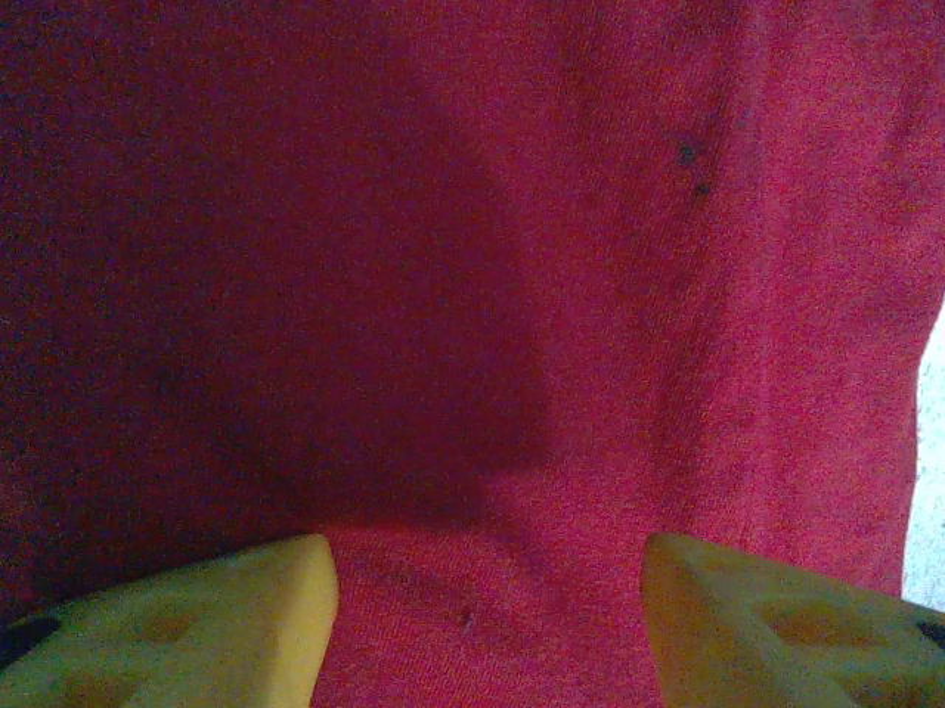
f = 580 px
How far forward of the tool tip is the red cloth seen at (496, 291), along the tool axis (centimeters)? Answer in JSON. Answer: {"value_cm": 2.6}
